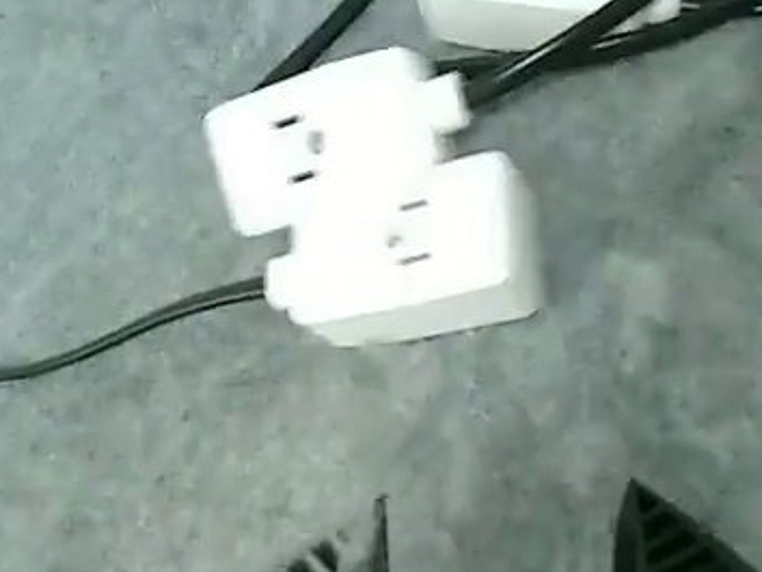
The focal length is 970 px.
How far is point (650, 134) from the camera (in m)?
0.21
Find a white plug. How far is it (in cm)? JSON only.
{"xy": [432, 262], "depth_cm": 19.2}
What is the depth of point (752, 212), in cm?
19.4
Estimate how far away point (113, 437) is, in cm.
22.9
